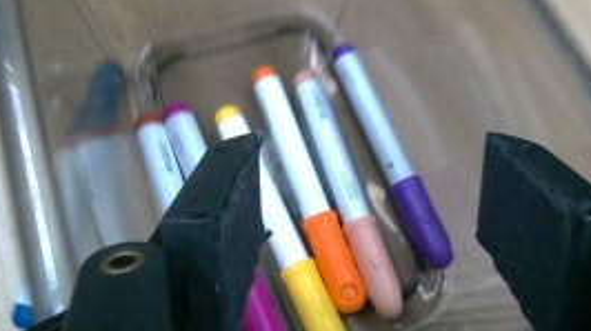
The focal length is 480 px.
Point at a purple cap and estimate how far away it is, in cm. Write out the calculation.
Position in the image: (412, 196)
Opposite edges: (402, 180), (444, 268)
Apparent span = √((444 - 402)² + (268 - 180)²) = 98 px
Real span ≈ 4.7 cm
Depth = focal length × real span / apparent span = 480 × 4.7 / 98 = 23.0 cm
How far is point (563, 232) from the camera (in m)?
0.072
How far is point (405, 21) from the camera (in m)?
0.312
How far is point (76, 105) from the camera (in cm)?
26.0
